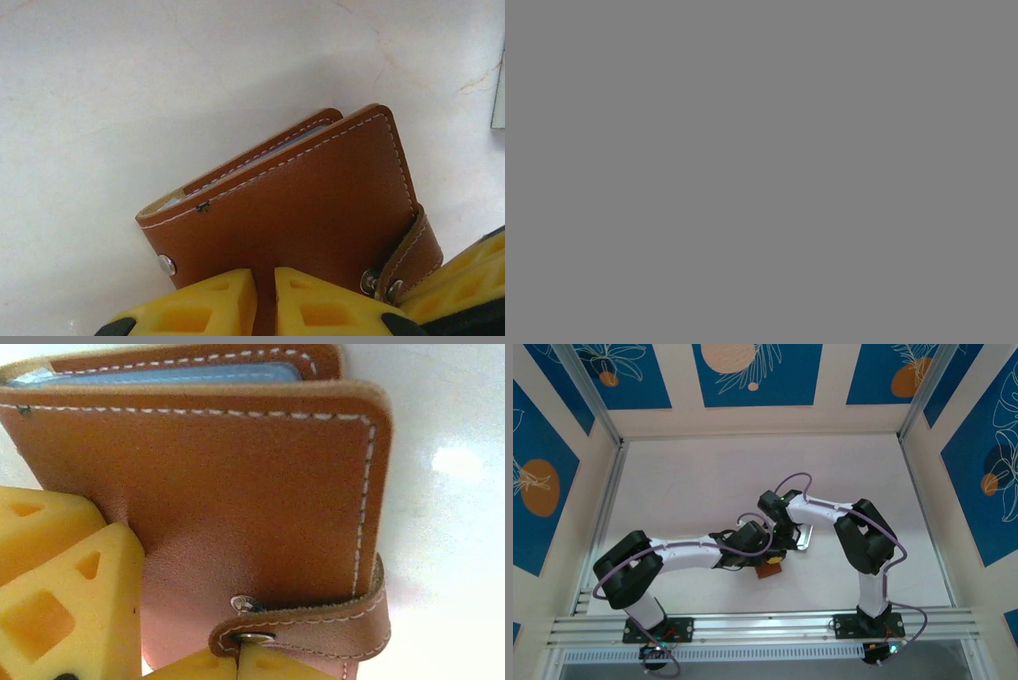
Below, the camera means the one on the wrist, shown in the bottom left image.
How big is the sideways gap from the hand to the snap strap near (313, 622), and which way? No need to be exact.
right: 15 mm

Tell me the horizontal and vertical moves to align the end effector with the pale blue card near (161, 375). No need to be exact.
left: 15 mm; up: 67 mm

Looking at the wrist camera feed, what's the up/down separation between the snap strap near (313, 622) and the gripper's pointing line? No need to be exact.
up: 21 mm

